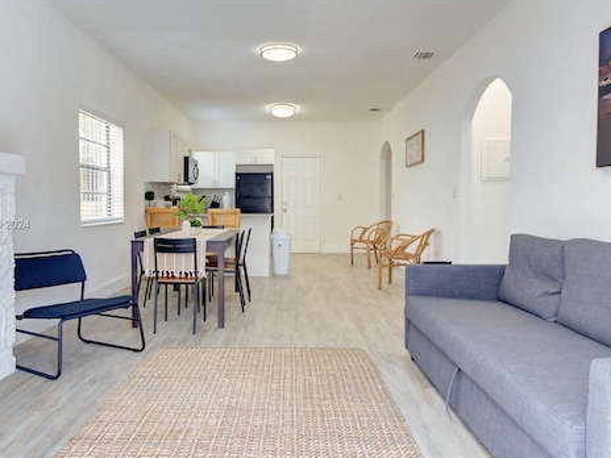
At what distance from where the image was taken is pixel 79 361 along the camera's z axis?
2923mm

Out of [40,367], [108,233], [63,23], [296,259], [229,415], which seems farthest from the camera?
[296,259]

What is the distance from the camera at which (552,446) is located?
1389 mm

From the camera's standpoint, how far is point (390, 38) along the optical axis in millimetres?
4448

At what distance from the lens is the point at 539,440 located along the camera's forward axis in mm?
1459

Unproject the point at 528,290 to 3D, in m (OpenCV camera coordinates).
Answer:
(1.25, 0.34, 2.56)

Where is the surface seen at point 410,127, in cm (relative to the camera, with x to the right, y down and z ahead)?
(158, -155, 678)

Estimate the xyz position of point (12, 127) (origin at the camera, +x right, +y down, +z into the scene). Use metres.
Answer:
(-2.20, -0.76, 3.19)

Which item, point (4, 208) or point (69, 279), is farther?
point (69, 279)

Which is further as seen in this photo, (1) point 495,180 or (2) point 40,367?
(1) point 495,180

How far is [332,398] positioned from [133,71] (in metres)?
4.84

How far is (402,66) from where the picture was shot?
17.7 ft

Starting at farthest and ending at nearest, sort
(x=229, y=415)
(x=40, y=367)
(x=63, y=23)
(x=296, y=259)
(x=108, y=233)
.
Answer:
1. (x=296, y=259)
2. (x=108, y=233)
3. (x=63, y=23)
4. (x=40, y=367)
5. (x=229, y=415)

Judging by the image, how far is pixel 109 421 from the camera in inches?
83.3

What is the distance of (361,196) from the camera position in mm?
9179

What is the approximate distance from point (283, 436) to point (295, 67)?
4.44 meters

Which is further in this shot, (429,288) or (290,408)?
(429,288)

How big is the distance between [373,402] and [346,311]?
2021mm

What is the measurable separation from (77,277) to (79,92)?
1.97m

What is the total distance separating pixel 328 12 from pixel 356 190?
18.1 feet

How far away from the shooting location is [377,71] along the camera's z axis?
18.3ft

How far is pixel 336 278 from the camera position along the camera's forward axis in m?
6.25

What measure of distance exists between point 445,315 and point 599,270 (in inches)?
29.1
